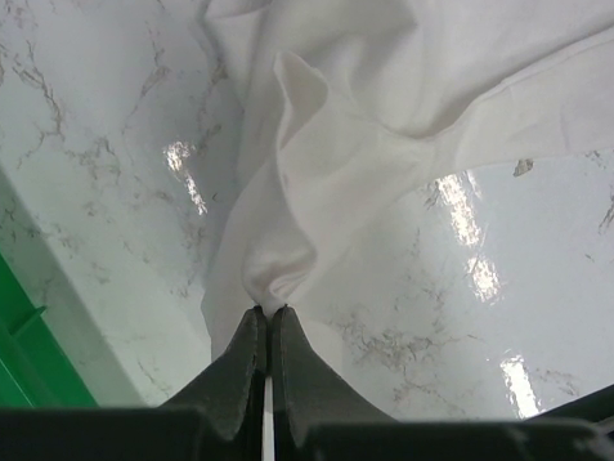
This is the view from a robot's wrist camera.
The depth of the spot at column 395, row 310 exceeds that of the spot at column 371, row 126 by 7.2 centimetres.
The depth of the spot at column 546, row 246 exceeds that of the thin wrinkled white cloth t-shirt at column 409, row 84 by 6.3 centimetres.
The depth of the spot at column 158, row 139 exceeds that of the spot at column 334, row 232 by 3.8 centimetres.
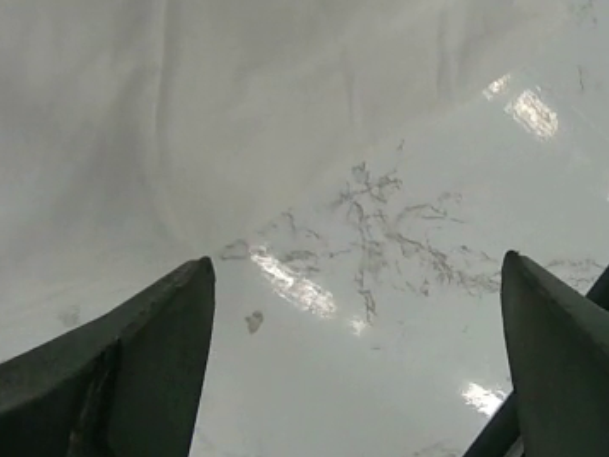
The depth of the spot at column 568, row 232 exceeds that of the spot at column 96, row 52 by 6.3 centimetres.
